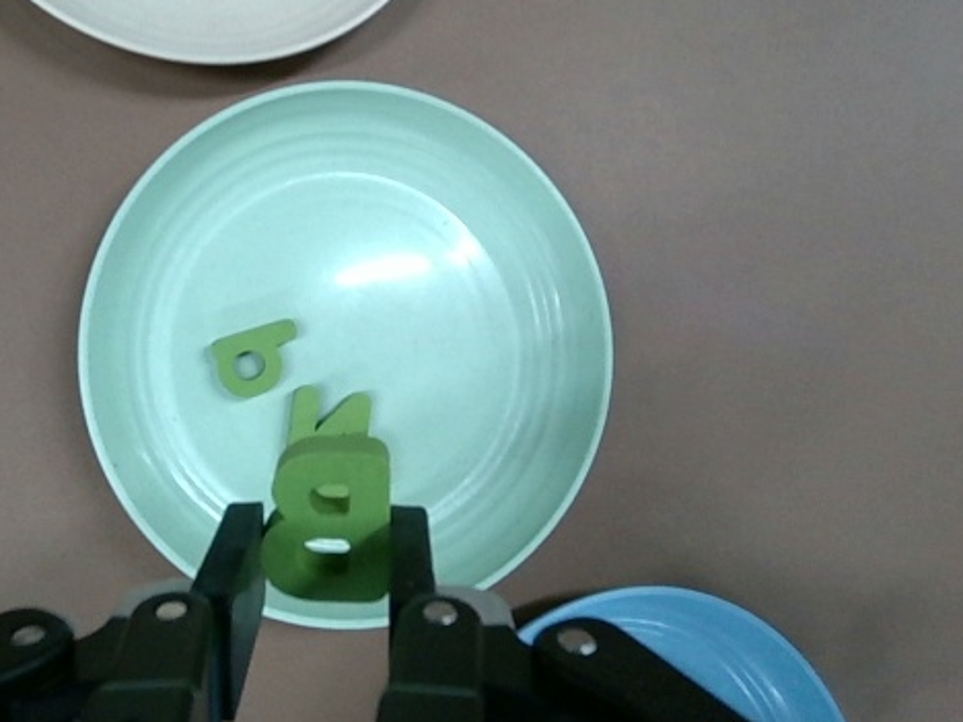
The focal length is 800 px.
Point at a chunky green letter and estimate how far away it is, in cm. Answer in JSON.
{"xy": [328, 517], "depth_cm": 14.7}
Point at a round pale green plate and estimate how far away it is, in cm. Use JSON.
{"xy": [513, 286], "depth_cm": 32.5}
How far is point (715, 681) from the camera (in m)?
0.326
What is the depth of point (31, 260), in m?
0.294
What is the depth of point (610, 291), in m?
0.345
